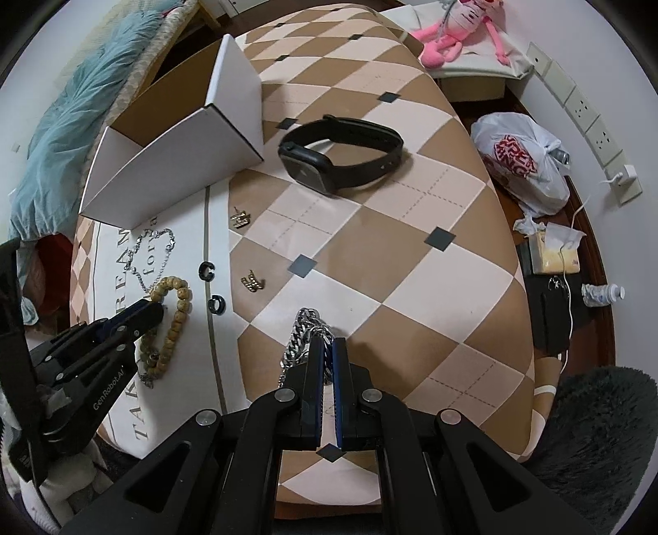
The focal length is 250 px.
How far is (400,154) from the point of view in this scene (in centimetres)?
13.7

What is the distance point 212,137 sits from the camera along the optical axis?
0.13m

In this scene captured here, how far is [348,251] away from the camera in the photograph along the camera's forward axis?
0.487 ft

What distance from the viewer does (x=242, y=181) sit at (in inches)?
6.99

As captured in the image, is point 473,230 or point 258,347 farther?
point 258,347

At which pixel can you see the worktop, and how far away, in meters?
[411, 268], 0.137 meters

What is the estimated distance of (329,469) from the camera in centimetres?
13.2

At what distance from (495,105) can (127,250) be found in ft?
3.03

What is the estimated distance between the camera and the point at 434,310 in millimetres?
131

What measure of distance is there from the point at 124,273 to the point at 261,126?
20.5 cm

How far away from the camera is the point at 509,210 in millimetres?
504

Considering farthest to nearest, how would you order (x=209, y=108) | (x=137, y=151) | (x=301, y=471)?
(x=137, y=151)
(x=301, y=471)
(x=209, y=108)

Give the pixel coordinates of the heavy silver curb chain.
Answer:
(302, 333)

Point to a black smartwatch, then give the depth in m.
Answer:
(341,156), 0.158 m

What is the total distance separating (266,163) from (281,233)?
2.39 inches

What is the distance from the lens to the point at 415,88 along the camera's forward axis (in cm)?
15.0

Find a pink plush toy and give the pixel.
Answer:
(460,29)

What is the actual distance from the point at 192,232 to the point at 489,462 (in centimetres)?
22.5

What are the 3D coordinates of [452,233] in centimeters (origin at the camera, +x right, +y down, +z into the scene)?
(7.3, -2.7, 13.3)

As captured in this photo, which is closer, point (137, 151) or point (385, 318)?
point (385, 318)

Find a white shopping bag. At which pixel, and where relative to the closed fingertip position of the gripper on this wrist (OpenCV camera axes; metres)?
[522, 160], offset (0.397, -0.280, 0.227)

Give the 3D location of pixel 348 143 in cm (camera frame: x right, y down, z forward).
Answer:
(1.6, -9.4, 15.7)
